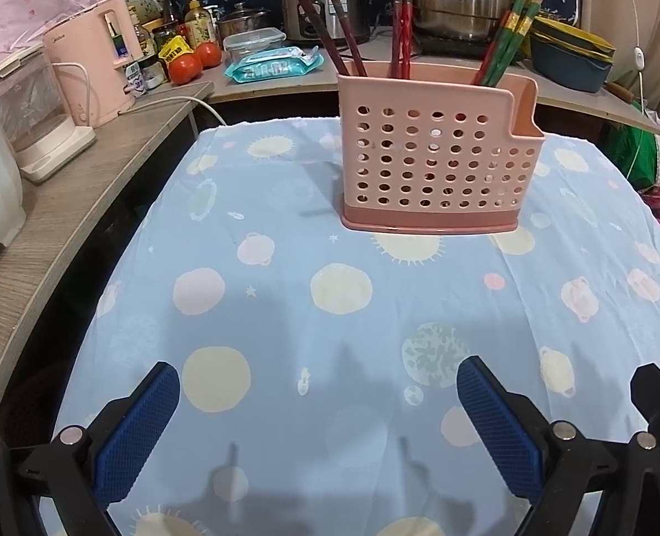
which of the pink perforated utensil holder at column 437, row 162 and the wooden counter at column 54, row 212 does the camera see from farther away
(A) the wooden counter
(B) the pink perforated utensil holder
(A) the wooden counter
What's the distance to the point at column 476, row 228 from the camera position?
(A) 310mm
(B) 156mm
(A) 310mm
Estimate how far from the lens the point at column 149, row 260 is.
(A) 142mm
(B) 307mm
(B) 307mm
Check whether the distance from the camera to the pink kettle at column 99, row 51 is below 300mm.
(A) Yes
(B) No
(B) No
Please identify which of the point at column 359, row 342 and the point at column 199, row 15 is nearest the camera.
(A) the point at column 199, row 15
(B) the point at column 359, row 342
(B) the point at column 359, row 342
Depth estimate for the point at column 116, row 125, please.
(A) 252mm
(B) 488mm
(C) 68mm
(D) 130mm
(B) 488mm
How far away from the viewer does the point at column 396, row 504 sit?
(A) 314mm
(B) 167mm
(B) 167mm
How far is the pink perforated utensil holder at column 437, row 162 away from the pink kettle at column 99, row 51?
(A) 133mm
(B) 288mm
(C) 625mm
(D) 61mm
(C) 625mm
